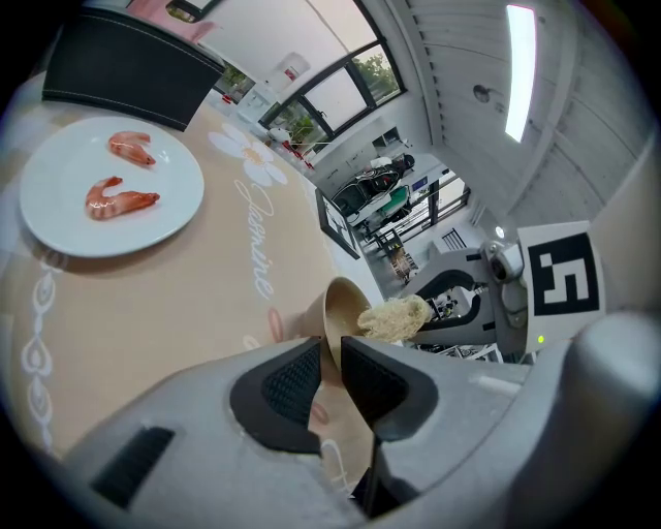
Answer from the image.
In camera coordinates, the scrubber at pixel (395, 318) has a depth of 14 cm.
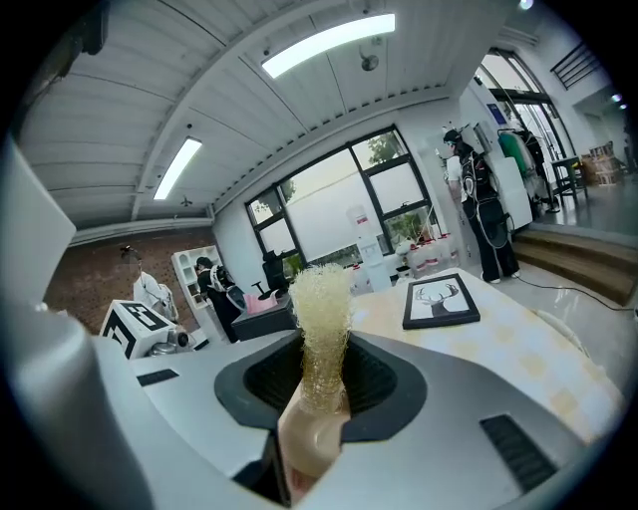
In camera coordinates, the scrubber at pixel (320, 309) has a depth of 9 cm.
